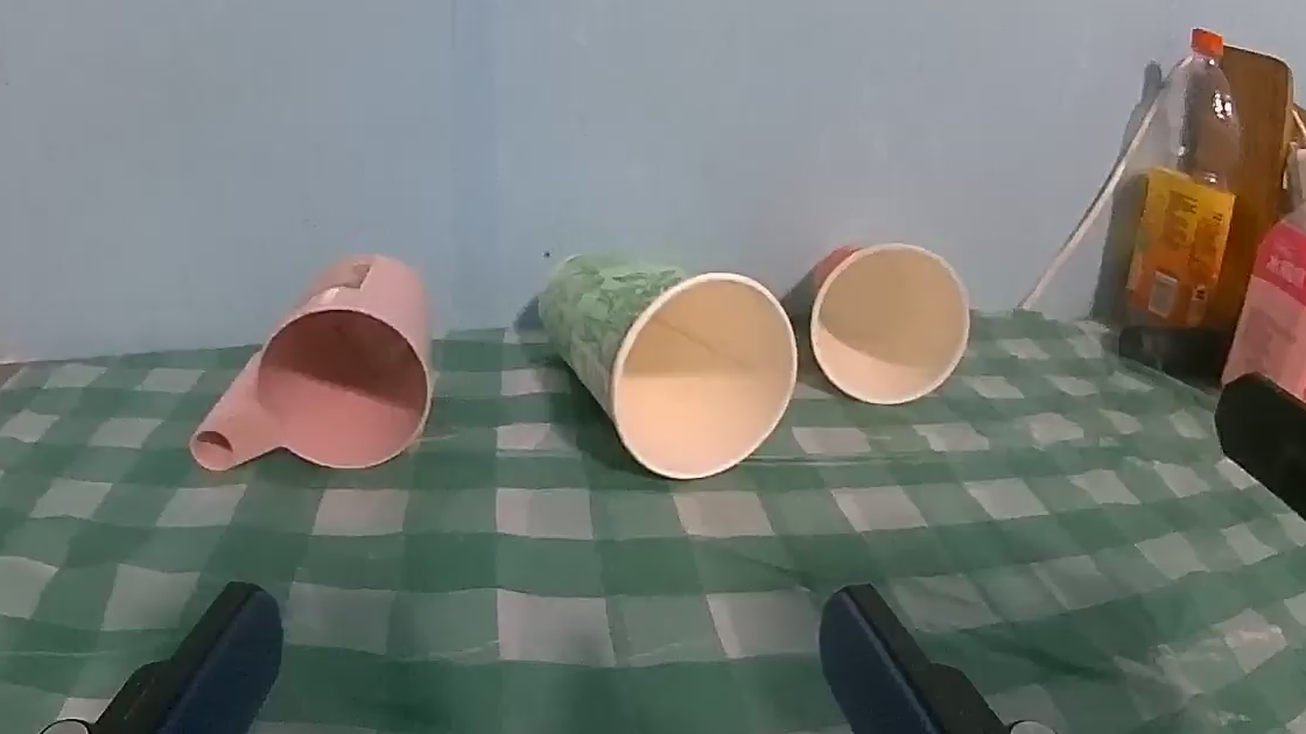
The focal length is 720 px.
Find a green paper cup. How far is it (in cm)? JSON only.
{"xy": [690, 361], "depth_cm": 33.7}
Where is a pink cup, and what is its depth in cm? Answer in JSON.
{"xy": [341, 382], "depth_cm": 34.5}
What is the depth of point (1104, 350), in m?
0.416
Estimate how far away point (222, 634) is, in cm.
8.6
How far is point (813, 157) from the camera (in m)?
0.405
